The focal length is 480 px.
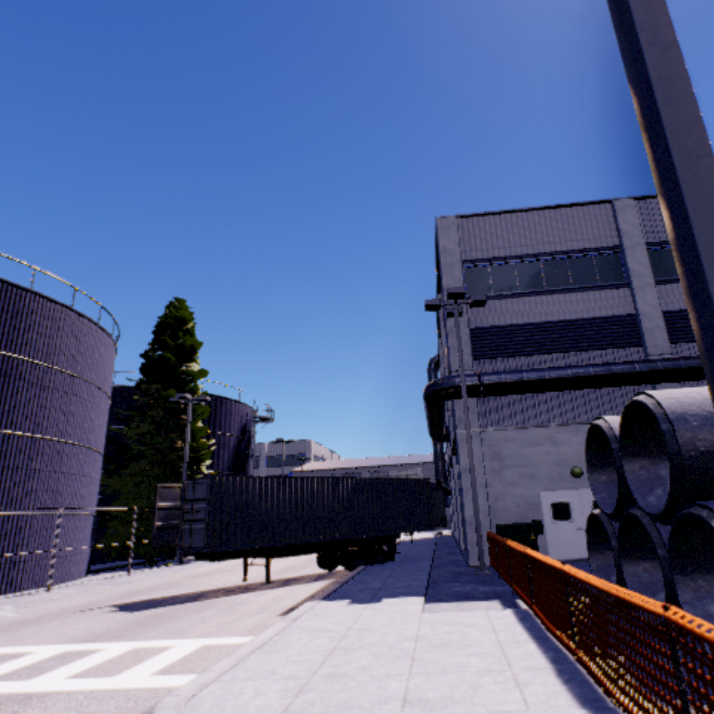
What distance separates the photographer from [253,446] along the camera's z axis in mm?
45479

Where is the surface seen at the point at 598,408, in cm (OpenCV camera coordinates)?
(978, 212, 1825)

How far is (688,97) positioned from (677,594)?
23.1 ft

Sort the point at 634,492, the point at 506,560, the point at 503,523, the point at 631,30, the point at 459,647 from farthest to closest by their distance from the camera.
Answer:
the point at 503,523 → the point at 506,560 → the point at 634,492 → the point at 459,647 → the point at 631,30

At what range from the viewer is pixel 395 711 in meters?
4.71

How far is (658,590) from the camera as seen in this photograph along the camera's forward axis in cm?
808

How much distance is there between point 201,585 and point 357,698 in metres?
15.6

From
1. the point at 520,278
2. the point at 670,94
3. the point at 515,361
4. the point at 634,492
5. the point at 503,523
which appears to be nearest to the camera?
the point at 670,94

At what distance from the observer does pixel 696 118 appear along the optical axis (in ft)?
6.55

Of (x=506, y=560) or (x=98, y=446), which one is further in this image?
(x=98, y=446)

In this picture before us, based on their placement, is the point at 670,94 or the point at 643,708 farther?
the point at 643,708

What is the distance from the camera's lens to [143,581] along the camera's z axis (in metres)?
21.8

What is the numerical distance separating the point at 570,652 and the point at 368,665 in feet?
8.75

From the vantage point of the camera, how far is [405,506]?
2147 cm

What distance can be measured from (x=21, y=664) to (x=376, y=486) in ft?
44.5

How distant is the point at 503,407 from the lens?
1895cm

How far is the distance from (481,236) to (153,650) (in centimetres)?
1914

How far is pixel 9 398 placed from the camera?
20.4 m

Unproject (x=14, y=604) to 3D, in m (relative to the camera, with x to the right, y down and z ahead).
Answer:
(-10.89, 8.00, 16.12)

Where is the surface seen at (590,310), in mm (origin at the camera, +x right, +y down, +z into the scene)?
(10044, -1934, 19563)

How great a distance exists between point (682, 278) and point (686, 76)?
0.96m

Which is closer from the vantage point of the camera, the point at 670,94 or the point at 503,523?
the point at 670,94

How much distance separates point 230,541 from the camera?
1610 centimetres
